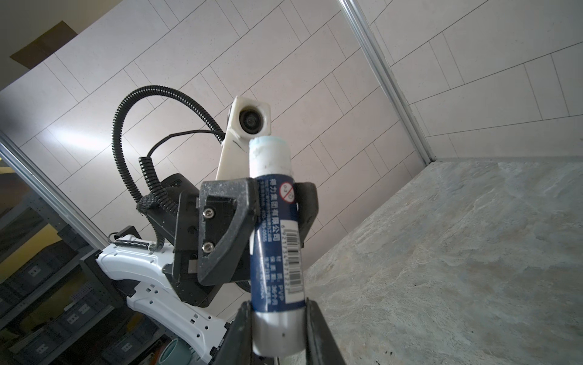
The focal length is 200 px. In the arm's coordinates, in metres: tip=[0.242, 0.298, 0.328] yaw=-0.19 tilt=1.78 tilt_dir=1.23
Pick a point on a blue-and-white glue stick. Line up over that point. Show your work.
Blue-and-white glue stick: pixel (278, 299)
Going straight down, the gripper lands at: (278, 314)
Gap right in the picture ~ 0.007 m
Gap up in the picture ~ -0.007 m, after correcting for the viewing angle (in raw pixels, the point is above the landing spot)
Picture right, in the arm's axes = (cos(yaw), sin(yaw)) = (cos(-0.19), sin(-0.19)) = (0.982, -0.189)
Picture up, in the arm's axes = (-sin(yaw), cos(yaw)) = (0.189, 0.982)
Move = gap right * picture right + gap up * picture up = 0.007 * (0.982, -0.189) + (-0.007) * (0.189, 0.982) = (0.006, -0.008) m
New position = tip + move = (0.242, 0.298) + (0.006, -0.008) = (0.248, 0.290) m
Distance to move = sqrt(0.006**2 + (-0.008)**2) = 0.010 m
Already lined up (within 0.02 m)? 0.010 < 0.02, so yes
